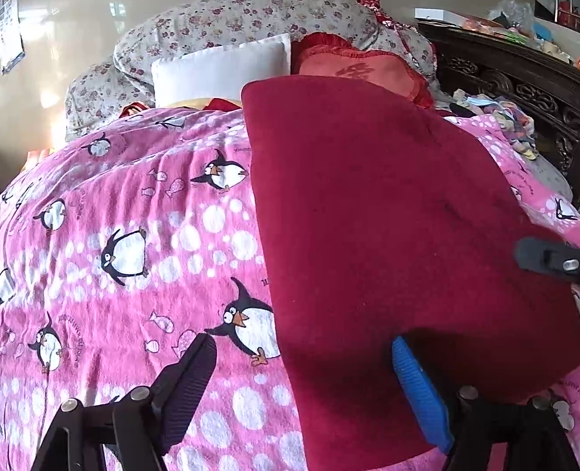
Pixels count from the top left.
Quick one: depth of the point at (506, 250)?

11.8 cm.

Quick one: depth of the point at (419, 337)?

10.7 cm.

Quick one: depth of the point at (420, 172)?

14.2 cm.

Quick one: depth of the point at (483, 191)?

13.9 cm.

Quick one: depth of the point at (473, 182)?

14.1 cm.

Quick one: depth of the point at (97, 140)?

30.1 cm.

